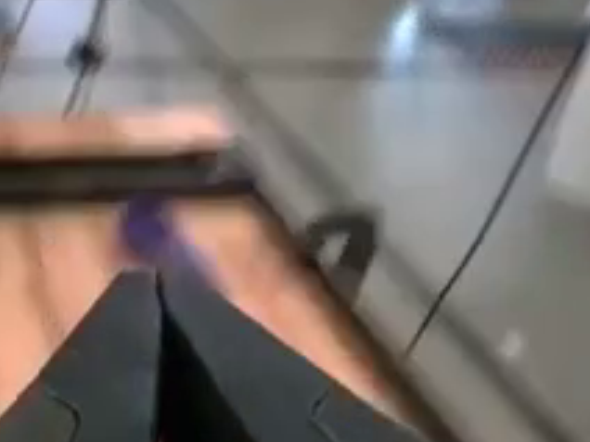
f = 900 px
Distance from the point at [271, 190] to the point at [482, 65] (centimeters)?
312.5 cm.

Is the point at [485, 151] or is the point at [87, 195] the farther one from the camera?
The point at [485, 151].

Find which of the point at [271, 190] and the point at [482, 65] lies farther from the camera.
The point at [482, 65].

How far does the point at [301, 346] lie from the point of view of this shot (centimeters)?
75.1 cm.

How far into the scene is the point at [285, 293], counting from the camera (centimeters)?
80.5 cm.

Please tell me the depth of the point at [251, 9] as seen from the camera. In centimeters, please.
385.1 cm.

